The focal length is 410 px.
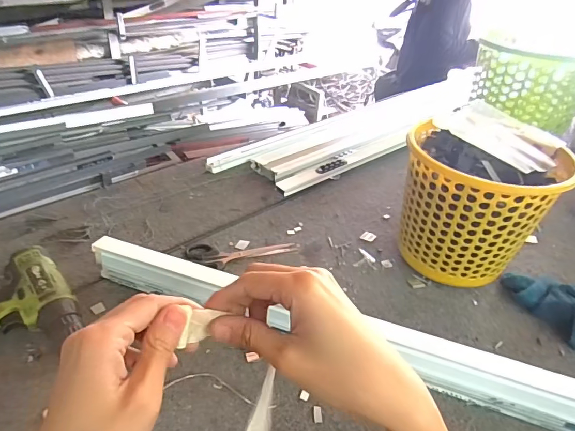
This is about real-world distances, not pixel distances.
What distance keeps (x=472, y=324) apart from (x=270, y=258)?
29.4cm

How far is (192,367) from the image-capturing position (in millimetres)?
467

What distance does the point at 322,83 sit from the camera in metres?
2.244

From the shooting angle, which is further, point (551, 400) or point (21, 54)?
point (21, 54)

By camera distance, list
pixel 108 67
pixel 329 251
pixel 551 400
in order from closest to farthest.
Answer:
pixel 551 400
pixel 329 251
pixel 108 67

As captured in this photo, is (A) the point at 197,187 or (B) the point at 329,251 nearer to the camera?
(B) the point at 329,251

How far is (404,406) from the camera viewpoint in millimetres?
214

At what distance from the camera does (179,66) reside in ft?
6.371

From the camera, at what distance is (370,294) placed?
0.581 meters

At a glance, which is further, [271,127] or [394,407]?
[271,127]

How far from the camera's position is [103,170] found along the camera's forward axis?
1.337 metres

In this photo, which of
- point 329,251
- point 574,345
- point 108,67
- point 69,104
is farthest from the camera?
point 108,67

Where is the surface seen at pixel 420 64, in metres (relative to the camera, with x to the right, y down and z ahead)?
(0.480, -0.549, 1.513)

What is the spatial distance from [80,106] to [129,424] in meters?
1.778

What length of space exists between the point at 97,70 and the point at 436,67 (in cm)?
140.0

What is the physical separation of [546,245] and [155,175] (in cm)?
72.8

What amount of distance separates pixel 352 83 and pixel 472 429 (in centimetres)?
210.9

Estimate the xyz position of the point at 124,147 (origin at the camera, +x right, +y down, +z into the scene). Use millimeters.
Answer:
(-602, -252, 1465)

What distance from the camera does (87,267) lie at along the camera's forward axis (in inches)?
23.61

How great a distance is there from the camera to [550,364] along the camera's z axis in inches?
20.26

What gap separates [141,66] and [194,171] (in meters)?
1.243

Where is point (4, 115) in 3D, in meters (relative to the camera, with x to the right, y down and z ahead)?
(-1.120, -0.396, 1.547)

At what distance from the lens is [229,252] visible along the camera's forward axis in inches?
25.22
